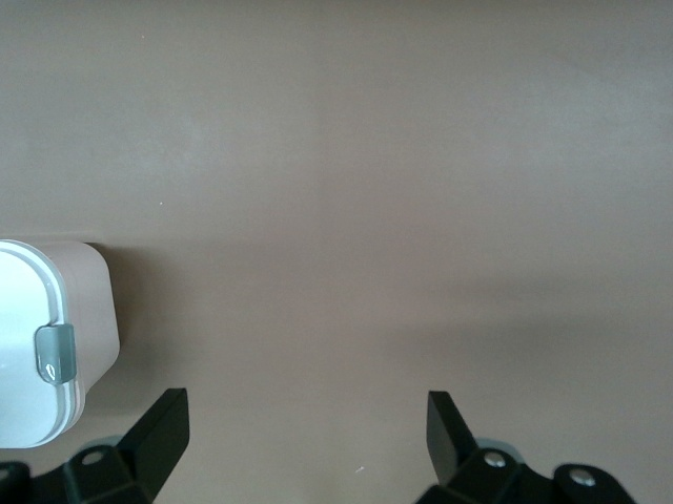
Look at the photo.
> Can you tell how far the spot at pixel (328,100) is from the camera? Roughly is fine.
54 cm
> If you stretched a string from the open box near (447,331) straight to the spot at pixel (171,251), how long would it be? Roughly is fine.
not in this picture
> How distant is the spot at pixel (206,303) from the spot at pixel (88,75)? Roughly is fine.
35 cm
